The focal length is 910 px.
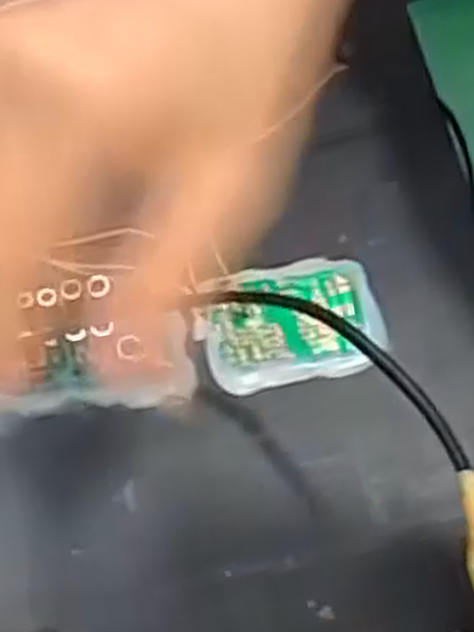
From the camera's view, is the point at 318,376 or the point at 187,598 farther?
the point at 318,376

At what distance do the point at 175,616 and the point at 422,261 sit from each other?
17.0cm

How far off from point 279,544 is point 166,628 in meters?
0.05

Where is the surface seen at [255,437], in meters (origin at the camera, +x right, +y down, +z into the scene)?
(0.007, 0.045, 0.332)

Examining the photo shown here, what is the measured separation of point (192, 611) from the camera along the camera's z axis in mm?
302

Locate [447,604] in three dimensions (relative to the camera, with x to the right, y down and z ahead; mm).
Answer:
(72, 98, 303)

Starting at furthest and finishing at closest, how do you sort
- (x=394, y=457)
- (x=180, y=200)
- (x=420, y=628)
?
(x=394, y=457) > (x=420, y=628) > (x=180, y=200)

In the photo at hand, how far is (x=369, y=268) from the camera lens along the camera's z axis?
0.37 m

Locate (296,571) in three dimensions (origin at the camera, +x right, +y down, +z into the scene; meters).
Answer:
(0.021, 0.088, 0.309)

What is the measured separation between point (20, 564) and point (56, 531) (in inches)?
0.64

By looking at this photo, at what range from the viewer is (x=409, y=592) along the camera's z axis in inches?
12.05

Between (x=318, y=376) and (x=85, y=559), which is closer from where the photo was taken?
(x=85, y=559)

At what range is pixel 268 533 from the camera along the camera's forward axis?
31.5 cm

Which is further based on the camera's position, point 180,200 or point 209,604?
point 209,604

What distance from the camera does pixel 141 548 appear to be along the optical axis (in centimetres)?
31.2

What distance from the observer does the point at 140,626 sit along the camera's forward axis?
0.30 meters

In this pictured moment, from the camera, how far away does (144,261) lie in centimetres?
21.3

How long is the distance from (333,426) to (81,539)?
10.0 centimetres

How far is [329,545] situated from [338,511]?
1.3 cm

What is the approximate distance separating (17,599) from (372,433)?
0.455 ft

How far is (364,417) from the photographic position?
1.107 ft

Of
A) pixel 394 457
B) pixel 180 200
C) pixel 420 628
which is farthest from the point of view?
pixel 394 457

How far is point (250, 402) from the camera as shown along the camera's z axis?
338 mm
